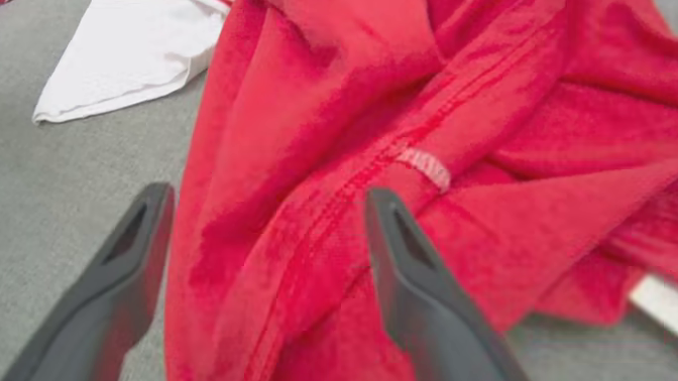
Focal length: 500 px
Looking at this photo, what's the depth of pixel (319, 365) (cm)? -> ~14.4cm
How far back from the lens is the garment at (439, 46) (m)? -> ~0.179m
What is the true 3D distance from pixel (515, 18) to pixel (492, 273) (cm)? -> ~9.1cm
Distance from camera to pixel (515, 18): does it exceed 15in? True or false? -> false
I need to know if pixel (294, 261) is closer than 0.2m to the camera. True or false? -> true
